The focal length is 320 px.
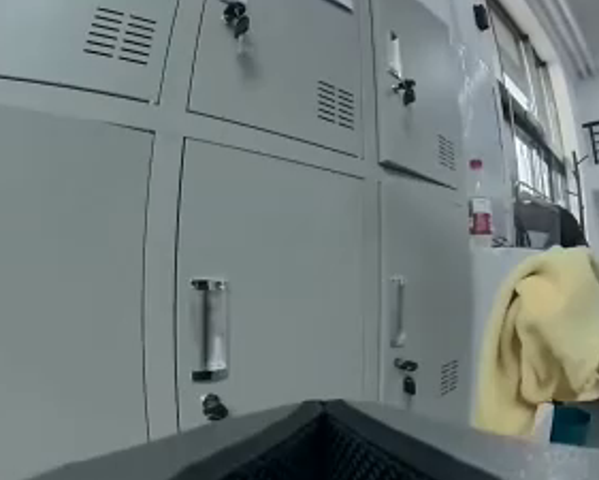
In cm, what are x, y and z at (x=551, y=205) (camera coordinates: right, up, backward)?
(165.7, 23.2, -178.4)

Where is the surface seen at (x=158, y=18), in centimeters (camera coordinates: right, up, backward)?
(-16.3, 25.3, -31.3)

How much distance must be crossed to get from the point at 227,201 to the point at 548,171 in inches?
186.76

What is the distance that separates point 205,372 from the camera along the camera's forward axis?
321 mm

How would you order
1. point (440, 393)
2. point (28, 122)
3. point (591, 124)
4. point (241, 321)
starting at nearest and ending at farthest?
point (28, 122) → point (241, 321) → point (440, 393) → point (591, 124)

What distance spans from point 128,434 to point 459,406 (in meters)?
0.622

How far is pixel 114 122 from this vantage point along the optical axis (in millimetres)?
287

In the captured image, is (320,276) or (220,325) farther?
(320,276)

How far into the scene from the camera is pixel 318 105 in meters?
0.434

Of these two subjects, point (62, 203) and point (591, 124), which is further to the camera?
point (591, 124)

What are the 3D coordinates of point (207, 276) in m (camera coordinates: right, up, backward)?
(-0.096, -0.038, -0.332)

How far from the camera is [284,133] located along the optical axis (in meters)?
0.399

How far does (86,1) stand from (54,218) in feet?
0.782

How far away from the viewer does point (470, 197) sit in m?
0.735

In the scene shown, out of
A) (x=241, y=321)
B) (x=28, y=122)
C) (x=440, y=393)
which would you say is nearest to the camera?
(x=28, y=122)

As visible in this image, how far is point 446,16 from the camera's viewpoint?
1639mm

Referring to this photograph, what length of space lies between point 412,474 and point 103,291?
0.295 m

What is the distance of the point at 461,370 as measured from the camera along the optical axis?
59.6 centimetres

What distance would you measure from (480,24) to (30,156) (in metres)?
2.734

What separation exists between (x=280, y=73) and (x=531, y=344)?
406 mm

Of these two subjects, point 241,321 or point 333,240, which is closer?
point 241,321

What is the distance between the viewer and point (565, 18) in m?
3.495

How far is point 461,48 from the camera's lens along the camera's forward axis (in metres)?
0.866
